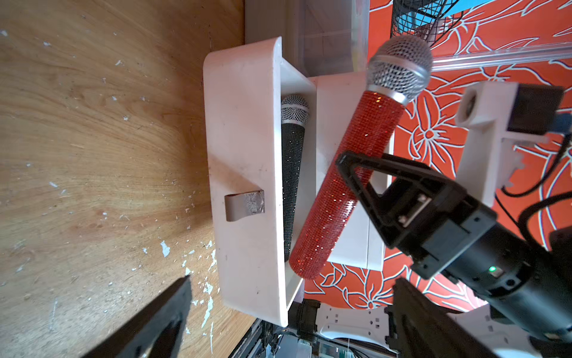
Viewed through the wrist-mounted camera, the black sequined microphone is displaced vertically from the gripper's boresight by 3.0 cm up.
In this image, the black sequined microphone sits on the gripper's right.
